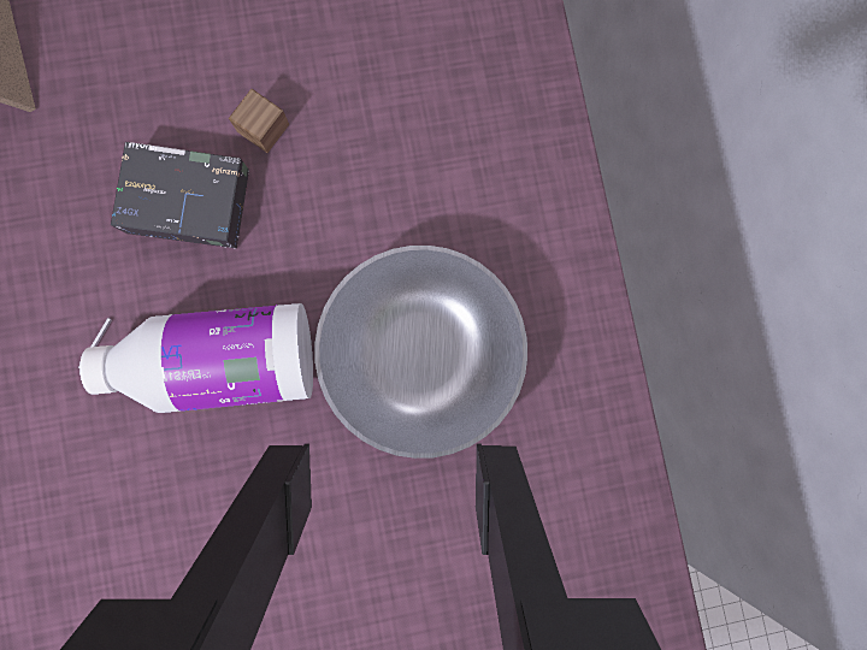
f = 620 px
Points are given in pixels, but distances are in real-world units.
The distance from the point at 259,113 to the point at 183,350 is 0.168 metres.
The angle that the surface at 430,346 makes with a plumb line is 90°.
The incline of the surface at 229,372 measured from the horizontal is 20°.
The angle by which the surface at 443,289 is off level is 41°.
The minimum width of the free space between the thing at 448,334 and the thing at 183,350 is 0.007 metres.
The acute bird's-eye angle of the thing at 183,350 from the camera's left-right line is 6°.
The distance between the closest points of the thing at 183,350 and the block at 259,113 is 0.113 metres.
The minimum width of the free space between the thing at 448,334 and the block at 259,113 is 0.111 metres.
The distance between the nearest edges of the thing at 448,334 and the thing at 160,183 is 0.081 metres.
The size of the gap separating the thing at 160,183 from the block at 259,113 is 0.017 metres.
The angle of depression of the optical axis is 84°.
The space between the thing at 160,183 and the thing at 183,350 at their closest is 0.047 metres.
